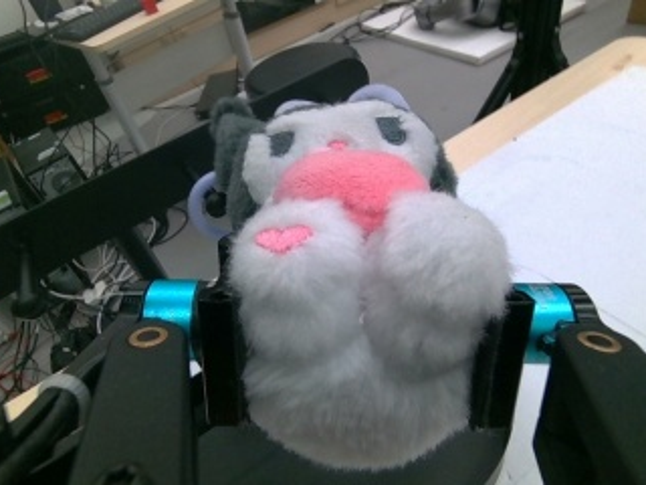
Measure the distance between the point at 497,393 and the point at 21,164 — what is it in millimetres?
1643

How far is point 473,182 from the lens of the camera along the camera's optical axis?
0.41 meters

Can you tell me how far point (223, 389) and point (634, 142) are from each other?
18.43 inches

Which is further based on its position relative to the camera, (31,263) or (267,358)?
(31,263)

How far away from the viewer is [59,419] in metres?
0.06

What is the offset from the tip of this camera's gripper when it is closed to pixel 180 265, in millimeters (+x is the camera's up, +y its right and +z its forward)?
(-68, -459, 1260)

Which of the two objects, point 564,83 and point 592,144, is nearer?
point 592,144

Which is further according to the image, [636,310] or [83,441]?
[636,310]

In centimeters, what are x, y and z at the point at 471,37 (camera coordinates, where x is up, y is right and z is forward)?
(96.8, 69.8, 208.6)

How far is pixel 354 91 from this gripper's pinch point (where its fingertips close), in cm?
10.9

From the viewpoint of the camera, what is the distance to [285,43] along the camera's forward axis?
2.63m

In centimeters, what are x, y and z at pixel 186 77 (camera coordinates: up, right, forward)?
(66.0, -54.7, 171.9)

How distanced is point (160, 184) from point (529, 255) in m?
0.28

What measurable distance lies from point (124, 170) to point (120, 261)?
1.40m

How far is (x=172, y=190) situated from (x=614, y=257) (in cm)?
31.4

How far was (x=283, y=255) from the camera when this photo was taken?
64 millimetres

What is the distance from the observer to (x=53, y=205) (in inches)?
5.99

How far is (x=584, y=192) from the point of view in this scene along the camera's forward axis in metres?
0.38

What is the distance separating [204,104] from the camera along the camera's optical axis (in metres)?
2.12

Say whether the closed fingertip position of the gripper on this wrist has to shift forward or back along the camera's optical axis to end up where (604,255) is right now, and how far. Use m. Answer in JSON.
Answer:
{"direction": "forward", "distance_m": 0.217}

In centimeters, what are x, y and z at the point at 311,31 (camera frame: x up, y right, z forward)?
(129.7, -7.0, 267.2)

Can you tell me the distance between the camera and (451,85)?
1889 mm

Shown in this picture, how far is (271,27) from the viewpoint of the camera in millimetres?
2539

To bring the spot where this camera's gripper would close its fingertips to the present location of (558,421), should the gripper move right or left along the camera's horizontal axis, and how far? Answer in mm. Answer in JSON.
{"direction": "right", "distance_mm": 33}

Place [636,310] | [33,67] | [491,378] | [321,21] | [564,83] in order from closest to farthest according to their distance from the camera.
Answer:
[491,378]
[636,310]
[564,83]
[33,67]
[321,21]

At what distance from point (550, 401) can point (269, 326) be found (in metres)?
0.05

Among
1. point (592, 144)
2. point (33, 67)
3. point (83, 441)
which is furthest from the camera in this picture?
point (33, 67)
